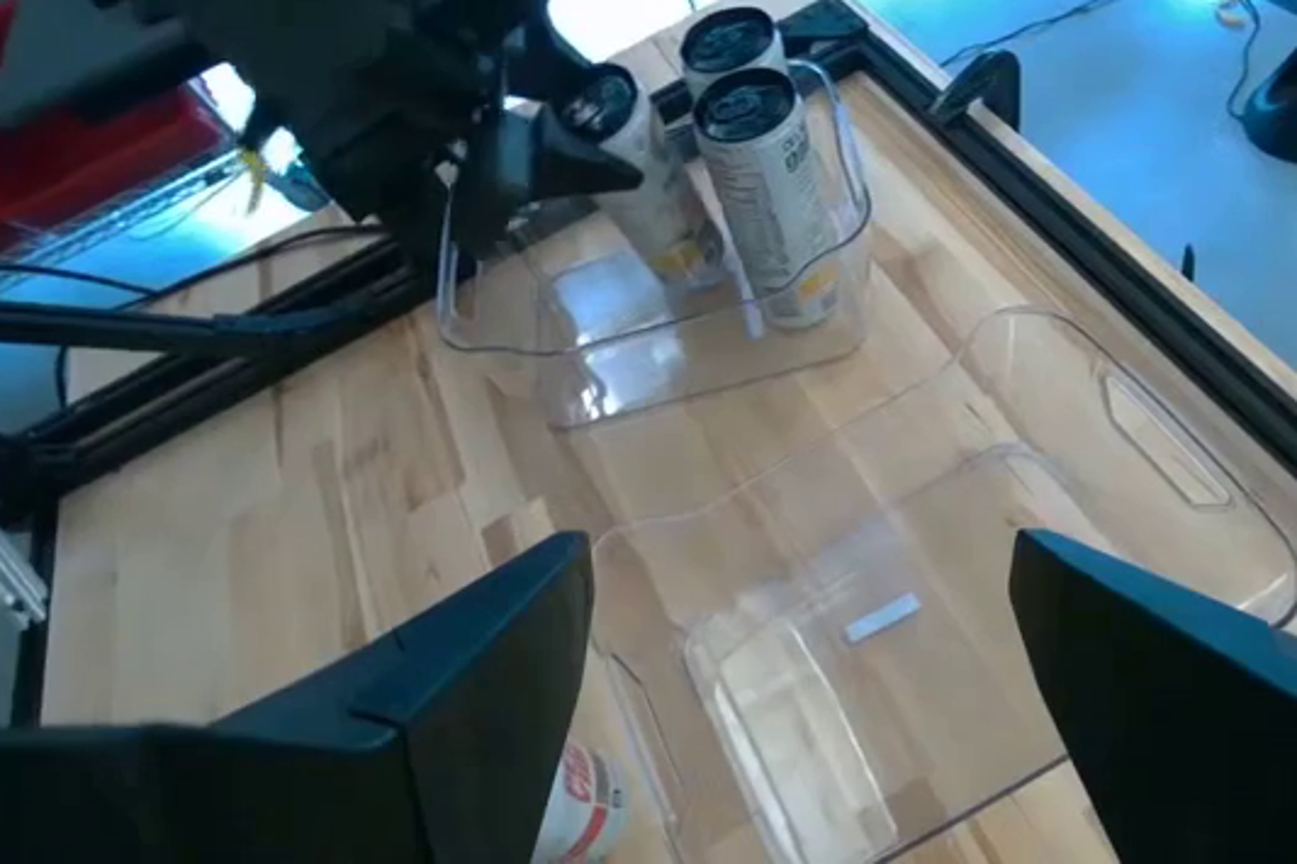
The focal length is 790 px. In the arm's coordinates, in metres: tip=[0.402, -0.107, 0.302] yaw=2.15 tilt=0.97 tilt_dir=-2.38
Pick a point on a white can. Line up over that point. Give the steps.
White can: at (731, 40)
Spot straight below the gripper: (931, 827)
Offset right in the image ≈ -0.050 m
Offset up in the image ≈ 0.365 m
Image right, in the arm's axes = (cos(yaw), sin(yaw)) = (cos(2.15), sin(2.15)) = (-0.547, 0.837)
Image up, in the arm's axes = (-sin(yaw), cos(yaw)) = (-0.837, -0.547)
Move = offset right × image right + offset up × image up = -0.050 × (-0.547, 0.837) + 0.365 × (-0.837, -0.547) = (-0.278, -0.242) m
Target = tip + move = (0.402, -0.107) + (-0.278, -0.242) = (0.124, -0.349) m
Length of the move = √((-0.278)² + (-0.242)²) = 0.369 m
Lined up to begin with (within 0.02 m)? 0.369 ≥ 0.02, so no
